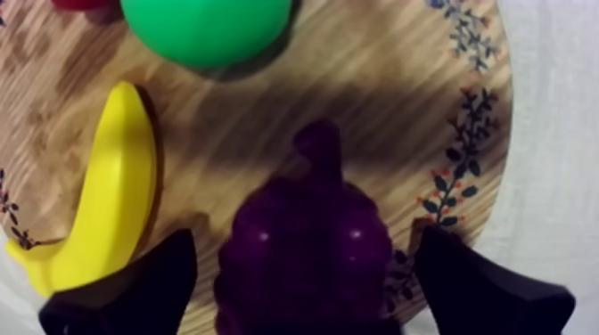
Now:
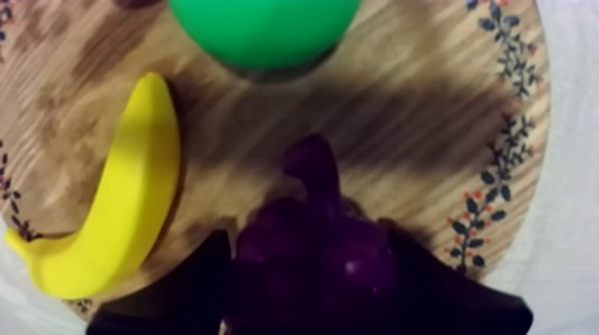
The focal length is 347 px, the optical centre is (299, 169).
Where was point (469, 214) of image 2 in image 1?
[438, 192]
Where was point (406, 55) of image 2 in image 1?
[357, 42]
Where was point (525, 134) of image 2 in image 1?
[488, 108]
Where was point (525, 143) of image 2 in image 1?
[489, 117]
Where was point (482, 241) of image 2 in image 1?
[456, 219]
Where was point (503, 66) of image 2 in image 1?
[456, 42]
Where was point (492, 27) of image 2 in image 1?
[441, 4]
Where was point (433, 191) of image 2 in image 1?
[398, 171]
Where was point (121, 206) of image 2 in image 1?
[103, 205]
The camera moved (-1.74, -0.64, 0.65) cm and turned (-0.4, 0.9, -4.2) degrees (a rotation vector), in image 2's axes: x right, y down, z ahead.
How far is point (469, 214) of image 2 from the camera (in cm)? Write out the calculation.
In image 1: (438, 192)
Lens distortion: too large to triangulate
Depth by eye ≈ 14.3 cm
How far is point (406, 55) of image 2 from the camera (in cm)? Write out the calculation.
In image 1: (357, 42)
Lens distortion: too large to triangulate
Depth by eye ≈ 13.2 cm
